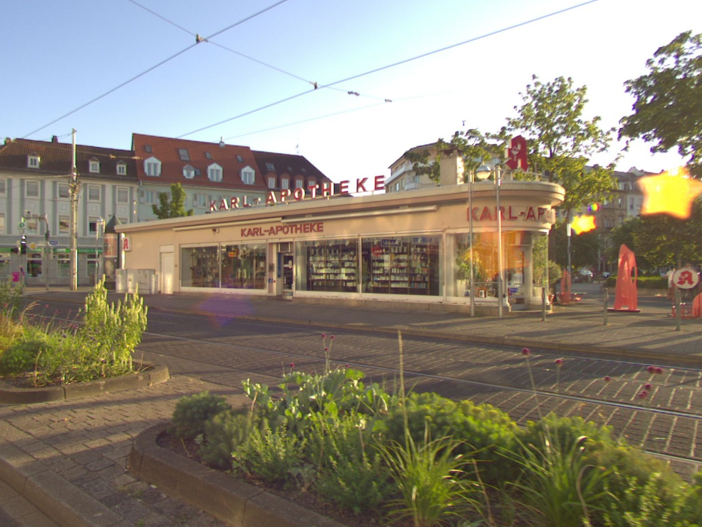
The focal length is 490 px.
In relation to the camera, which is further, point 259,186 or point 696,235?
point 259,186

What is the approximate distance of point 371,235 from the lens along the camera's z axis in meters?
18.2

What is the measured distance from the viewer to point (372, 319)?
48.6ft

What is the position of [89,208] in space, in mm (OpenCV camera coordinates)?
(-28069, -5713, 49489)

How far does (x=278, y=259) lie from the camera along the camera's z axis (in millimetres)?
21407

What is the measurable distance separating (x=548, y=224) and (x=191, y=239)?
16.6 metres

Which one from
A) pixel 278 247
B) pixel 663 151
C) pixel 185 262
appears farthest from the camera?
pixel 185 262

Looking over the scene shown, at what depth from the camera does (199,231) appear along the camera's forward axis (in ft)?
78.7

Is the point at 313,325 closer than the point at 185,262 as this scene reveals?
Yes

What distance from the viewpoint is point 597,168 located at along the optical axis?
21687mm

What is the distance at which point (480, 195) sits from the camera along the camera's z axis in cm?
1554

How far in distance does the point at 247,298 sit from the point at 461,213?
1055 centimetres

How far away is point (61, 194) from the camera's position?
48.2 meters

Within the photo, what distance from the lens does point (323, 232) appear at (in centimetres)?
1937

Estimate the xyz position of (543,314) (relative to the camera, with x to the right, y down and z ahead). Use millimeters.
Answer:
(5906, 1542, 15825)

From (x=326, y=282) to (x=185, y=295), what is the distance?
12.5 m

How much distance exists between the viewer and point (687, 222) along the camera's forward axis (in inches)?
1135

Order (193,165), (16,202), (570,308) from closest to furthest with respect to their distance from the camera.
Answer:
(570,308) → (16,202) → (193,165)

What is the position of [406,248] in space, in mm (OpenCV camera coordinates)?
(4886, -1306, 44895)

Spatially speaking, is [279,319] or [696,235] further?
[696,235]

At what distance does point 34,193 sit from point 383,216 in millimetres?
44914

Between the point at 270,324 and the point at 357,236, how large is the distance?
638 cm

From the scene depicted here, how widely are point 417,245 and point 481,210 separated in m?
27.4
